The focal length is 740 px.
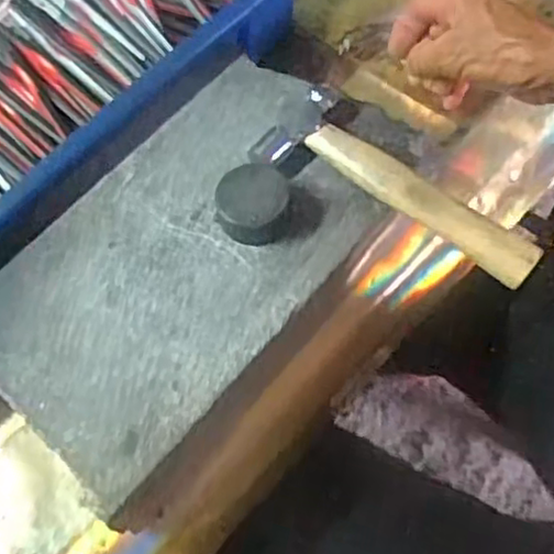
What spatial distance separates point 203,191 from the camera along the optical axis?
0.40 metres

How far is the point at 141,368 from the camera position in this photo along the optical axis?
35.4 centimetres

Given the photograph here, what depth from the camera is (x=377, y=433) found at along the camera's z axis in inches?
37.25

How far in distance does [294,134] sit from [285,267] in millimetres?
72

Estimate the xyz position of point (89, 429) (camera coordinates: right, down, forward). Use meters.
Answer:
(-0.086, 0.069, 0.343)

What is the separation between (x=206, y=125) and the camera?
42.1cm

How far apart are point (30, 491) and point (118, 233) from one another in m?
0.14

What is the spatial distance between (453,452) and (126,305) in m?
0.65

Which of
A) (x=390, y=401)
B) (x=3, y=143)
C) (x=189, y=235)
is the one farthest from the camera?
(x=390, y=401)

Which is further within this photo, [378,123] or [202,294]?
[378,123]

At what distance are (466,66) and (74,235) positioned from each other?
23.7 centimetres

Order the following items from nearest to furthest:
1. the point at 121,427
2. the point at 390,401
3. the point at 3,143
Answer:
the point at 121,427
the point at 3,143
the point at 390,401

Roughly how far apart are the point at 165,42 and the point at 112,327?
0.19 m

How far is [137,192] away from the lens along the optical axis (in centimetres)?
39.5

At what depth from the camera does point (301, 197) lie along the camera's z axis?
15.42 inches

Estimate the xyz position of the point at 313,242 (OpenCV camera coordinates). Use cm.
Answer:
(1.9, -1.8, 37.9)

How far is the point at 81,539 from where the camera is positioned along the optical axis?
1.248ft

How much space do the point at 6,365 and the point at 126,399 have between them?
6.3 cm

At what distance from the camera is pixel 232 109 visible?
42.3cm

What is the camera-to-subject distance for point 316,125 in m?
0.39

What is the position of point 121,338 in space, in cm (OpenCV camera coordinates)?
(-7.6, 2.9, 36.2)

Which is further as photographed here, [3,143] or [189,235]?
[3,143]

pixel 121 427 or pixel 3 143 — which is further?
pixel 3 143
